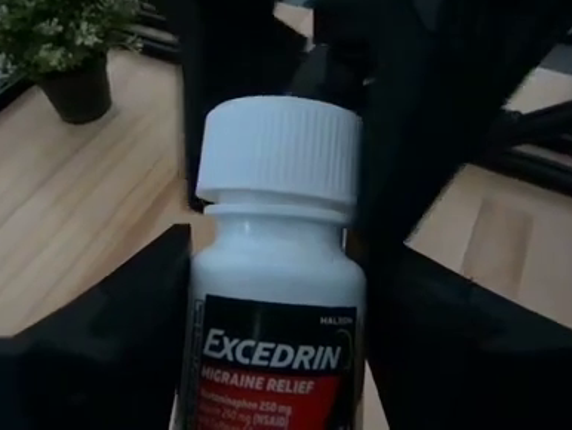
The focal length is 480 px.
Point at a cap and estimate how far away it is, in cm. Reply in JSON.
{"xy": [280, 140], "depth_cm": 8.8}
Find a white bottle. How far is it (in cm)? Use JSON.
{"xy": [274, 362], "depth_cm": 7.8}
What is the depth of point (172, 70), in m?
0.619
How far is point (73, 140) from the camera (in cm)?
54.8
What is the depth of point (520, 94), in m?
0.546
